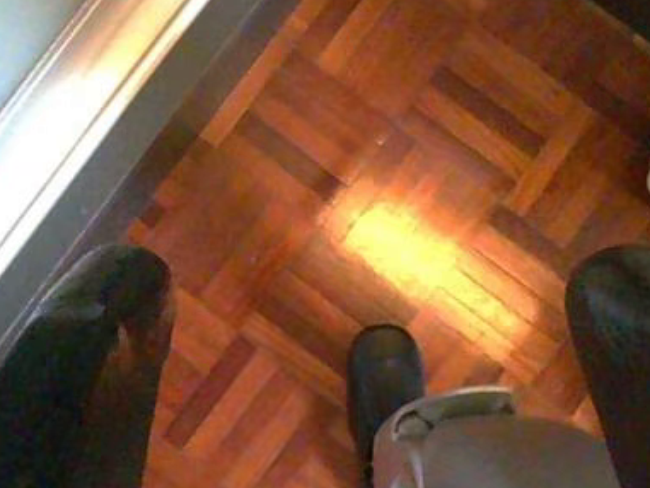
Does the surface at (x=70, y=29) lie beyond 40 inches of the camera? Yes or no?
no
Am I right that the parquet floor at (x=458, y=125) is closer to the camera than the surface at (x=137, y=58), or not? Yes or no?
no
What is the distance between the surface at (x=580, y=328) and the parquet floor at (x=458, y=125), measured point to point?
approx 58.2 centimetres
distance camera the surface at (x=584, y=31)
66.3 centimetres, roughly.
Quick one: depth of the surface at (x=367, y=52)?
Maybe 66.9 centimetres.
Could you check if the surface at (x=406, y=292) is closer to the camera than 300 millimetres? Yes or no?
no
